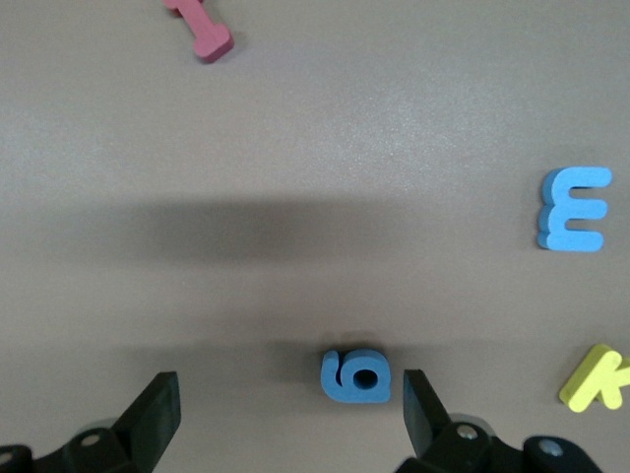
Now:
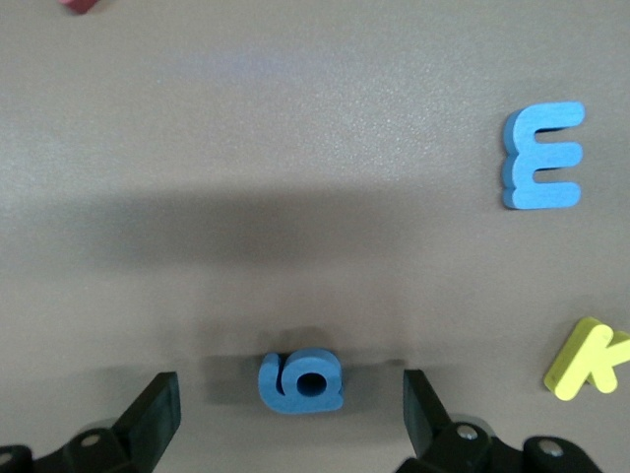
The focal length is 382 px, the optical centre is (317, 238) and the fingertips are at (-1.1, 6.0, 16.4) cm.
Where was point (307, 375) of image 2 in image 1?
[362, 371]
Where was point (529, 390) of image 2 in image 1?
[546, 401]
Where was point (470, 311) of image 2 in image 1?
[500, 329]
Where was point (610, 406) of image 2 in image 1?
[615, 421]
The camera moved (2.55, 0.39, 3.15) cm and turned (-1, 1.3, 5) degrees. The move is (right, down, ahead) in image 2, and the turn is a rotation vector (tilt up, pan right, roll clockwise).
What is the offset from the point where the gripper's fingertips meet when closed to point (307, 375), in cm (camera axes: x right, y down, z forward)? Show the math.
In image 1: (362, 371)
Lens distortion: small
With the camera's turn undone = (362, 371) rotated by (1, -1.3, -5) degrees = (364, 359)
Parallax in x = 364 - 307 = 57 px
Pixels from centre = 364 - 317 = 47 px
Depth = (focal length * move right - pixels from centre * move ahead) / parallax = (382 * 2.55 - 47 * 3.15) / 57 = (974.1 - 148.05) / 57 = 826.05 / 57 = 14.5 cm
Right of the camera = (x - centre x) * depth / focal length = (307 - 317) * 14.5 / 382 = -0.4 cm
Down from the camera = (y - centre y) * depth / focal length = (375 - 238) * 14.5 / 382 = 5.2 cm
Offset = (right, down, depth) - fingertips = (-0.4, 5.2, 14.5) - (-1.1, 6.0, 16.4) = (0.7, -0.8, -1.9) cm
Between the fingers? yes
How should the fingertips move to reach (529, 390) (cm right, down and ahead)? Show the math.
In image 1: (546, 401)
Lens distortion: small
With the camera's turn undone = (546, 401) rotated by (1, -1.3, -5) degrees = (546, 371)
Parallax in y = 371 - 390 = -19 px
Pixels from centre = 371 - 238 = 133 px
Depth = (focal length * move down - pixels from centre * move ahead) / parallax = (382 * 0.39 - 133 * 3.15) / (-19) = (148.98 - 418.95) / (-19) = -269.97 / (-19) = 14.2 cm
Right of the camera = (x - centre x) * depth / focal length = (529 - 317) * 14.2 / 382 = 7.9 cm
Down from the camera = (y - centre y) * depth / focal length = (390 - 238) * 14.2 / 382 = 5.7 cm
Offset = (right, down, depth) - fingertips = (7.9, 5.7, 14.2) - (-1.1, 6.0, 16.4) = (9.0, -0.3, -2.2) cm
Between the fingers? no
